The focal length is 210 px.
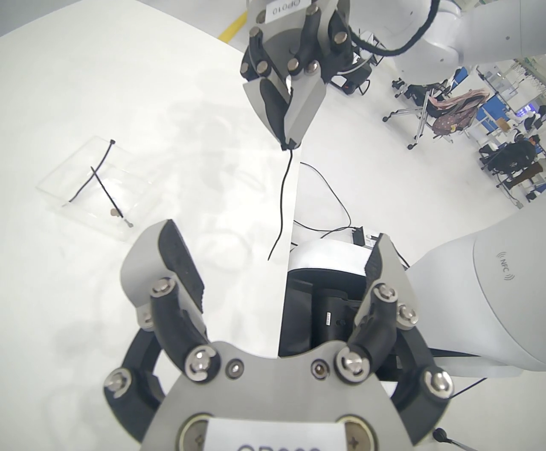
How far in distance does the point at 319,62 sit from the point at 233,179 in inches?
9.65

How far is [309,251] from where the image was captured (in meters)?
0.727

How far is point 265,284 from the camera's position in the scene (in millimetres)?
295

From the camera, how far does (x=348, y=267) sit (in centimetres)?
73.3

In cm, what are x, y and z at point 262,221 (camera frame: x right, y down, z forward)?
(-2.4, -0.7, 34.0)

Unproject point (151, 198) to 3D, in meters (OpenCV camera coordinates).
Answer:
(-0.176, -0.039, 0.279)

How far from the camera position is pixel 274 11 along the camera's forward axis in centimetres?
13.7

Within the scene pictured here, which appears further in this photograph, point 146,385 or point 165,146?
point 165,146

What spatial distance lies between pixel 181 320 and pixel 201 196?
271 mm

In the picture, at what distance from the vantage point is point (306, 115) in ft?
0.468

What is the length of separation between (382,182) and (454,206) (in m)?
1.158

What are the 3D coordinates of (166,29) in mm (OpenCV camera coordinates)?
(-269, -474, 458)

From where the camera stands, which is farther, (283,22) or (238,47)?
(238,47)

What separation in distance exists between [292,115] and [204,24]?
2449 millimetres

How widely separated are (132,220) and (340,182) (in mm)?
1484

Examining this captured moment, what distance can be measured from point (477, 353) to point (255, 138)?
1.700ft

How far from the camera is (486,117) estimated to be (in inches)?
138.08

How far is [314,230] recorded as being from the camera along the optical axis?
1227 mm

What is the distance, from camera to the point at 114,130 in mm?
297

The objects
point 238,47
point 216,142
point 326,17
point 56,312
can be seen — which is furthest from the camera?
point 238,47

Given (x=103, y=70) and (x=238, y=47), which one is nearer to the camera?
(x=103, y=70)

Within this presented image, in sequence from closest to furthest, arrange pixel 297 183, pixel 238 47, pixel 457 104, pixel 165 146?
pixel 165 146 < pixel 297 183 < pixel 238 47 < pixel 457 104

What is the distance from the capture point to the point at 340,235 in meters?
1.296
